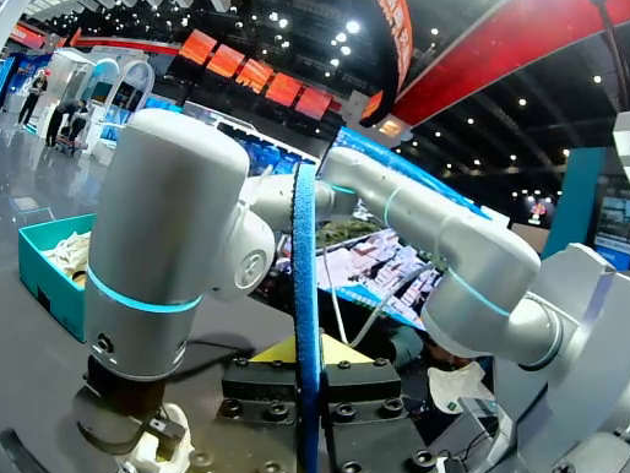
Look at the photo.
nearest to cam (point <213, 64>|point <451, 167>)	point <213, 64>
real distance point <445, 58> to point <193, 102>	6.35 m
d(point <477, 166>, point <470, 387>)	7.45 m
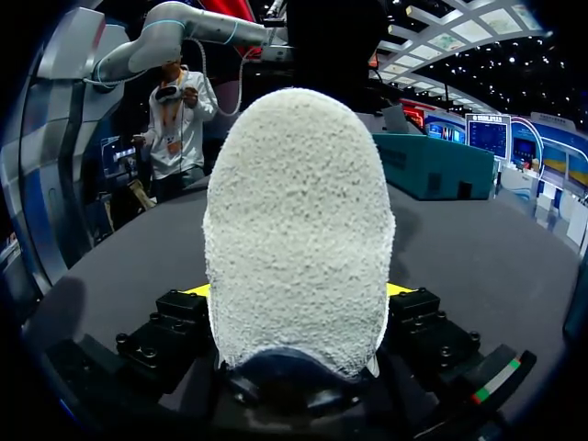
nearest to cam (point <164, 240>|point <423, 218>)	point <164, 240>
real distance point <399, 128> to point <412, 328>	0.91 m
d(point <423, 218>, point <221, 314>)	0.33 m
